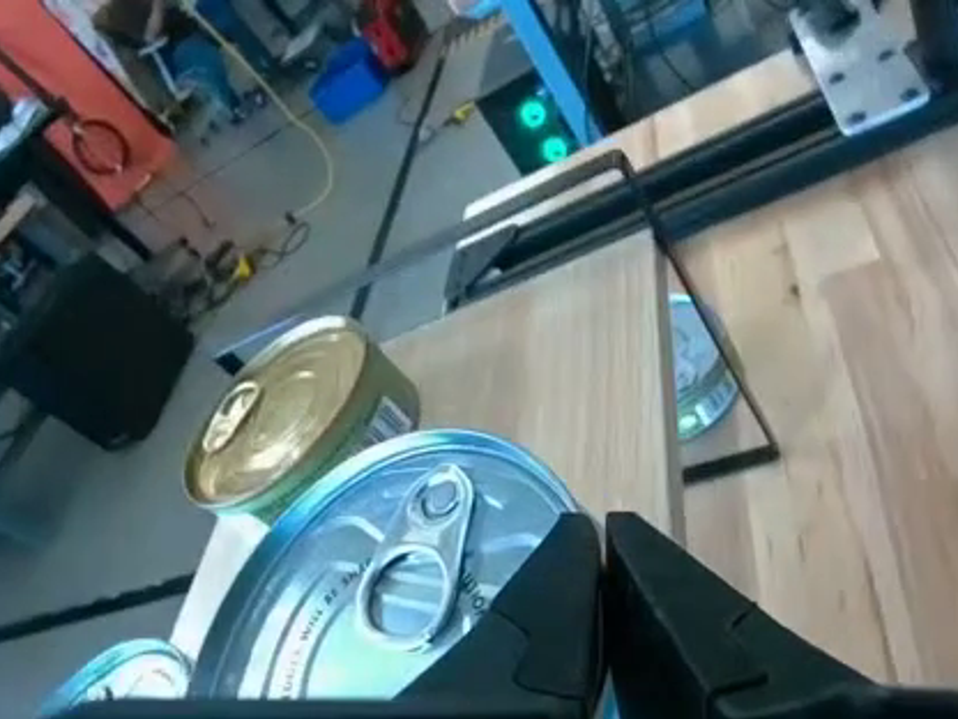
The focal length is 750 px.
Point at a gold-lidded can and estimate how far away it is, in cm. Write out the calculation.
Pixel: (316, 402)
Opposite edges: (187, 488), (386, 355)
Size in pixels = sqrt((386 - 187)^2 + (488 - 355)^2) = 239 px
Physical size: about 8.7 cm
Depth = focal length * physical size / size in pixels = 750 * 8.7 / 239 = 27.3 cm
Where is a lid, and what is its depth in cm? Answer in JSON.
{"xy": [139, 669], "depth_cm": 21.0}
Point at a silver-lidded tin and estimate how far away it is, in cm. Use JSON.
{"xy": [705, 383], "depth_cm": 37.4}
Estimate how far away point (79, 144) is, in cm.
380.9
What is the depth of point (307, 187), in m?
3.754
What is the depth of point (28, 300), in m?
3.234
